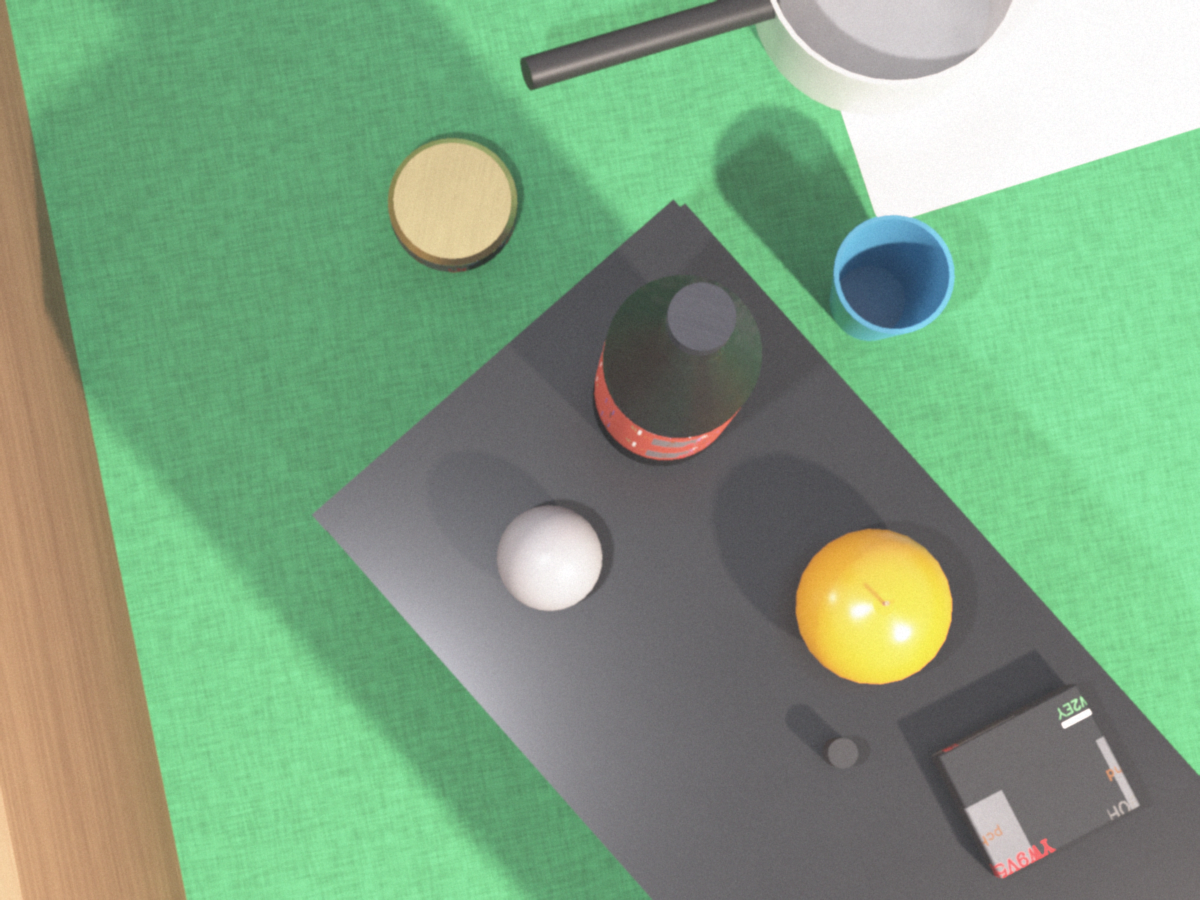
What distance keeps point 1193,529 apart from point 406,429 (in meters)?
0.529

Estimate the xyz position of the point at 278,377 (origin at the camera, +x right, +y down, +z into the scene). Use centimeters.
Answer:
(-21.3, -4.8, 166.1)

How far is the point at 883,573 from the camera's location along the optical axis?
131.2 centimetres

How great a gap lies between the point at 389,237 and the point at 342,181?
0.049 meters

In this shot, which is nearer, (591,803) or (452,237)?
(591,803)

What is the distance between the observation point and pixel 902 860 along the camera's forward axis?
1372 millimetres

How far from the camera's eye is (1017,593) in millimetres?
1388

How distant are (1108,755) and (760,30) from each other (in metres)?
0.578

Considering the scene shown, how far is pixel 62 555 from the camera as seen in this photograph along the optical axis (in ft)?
4.688

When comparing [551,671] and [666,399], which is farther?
[551,671]

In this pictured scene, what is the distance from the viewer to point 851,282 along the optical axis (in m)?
1.677

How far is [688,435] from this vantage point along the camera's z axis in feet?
4.023

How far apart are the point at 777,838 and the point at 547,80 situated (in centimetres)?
50.2

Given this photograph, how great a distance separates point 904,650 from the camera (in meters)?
1.314

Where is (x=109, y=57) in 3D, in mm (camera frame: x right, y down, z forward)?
(-329, -263, 1678)

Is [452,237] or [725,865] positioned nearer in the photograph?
[725,865]

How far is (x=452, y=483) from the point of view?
1383 millimetres
